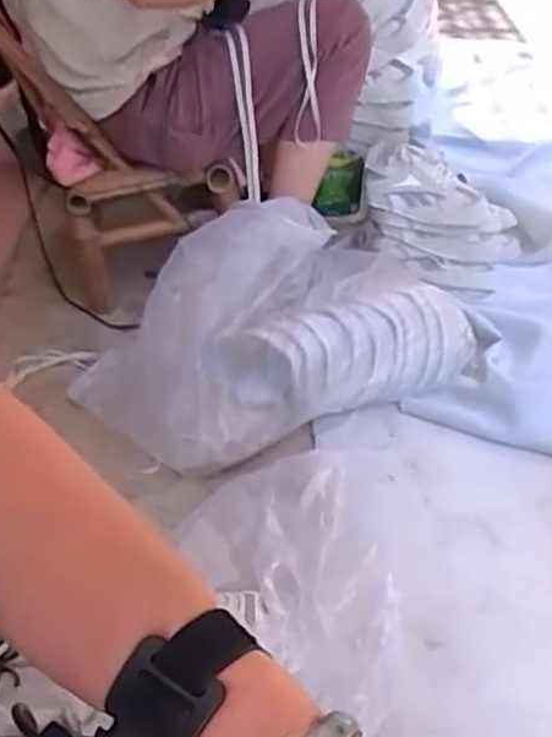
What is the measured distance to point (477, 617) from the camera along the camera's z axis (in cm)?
87.6

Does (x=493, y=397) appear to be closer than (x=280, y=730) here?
No

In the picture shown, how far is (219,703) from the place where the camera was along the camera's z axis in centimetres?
25.1

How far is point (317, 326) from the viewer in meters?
1.09

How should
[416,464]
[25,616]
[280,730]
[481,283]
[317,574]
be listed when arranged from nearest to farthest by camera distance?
1. [280,730]
2. [25,616]
3. [317,574]
4. [416,464]
5. [481,283]

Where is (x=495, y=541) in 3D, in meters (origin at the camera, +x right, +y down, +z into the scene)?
(0.288, 0.228, 0.966)

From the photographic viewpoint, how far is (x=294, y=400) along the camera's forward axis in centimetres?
107.4

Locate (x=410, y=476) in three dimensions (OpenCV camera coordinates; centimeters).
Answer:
(19.6, 15.9, 108.2)

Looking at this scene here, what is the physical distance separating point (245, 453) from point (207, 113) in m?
0.55

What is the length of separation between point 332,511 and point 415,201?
68.8 centimetres

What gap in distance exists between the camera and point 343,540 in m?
0.83

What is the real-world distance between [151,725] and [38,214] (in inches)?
54.78

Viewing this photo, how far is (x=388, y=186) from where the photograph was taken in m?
1.33

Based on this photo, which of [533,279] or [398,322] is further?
[533,279]

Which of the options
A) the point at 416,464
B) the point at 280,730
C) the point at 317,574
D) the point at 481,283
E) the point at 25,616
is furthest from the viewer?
the point at 481,283

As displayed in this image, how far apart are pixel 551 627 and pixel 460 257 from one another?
0.69m

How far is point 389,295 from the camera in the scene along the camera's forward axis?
1141 mm

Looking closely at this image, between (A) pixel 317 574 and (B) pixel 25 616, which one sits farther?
(A) pixel 317 574

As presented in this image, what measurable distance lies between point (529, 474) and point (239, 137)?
69.0 cm

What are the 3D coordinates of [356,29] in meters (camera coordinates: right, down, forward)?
(0.129, -0.499, 1.239)

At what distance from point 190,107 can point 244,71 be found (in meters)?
0.10

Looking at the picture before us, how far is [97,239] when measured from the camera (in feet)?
4.47

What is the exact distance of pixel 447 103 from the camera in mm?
2017
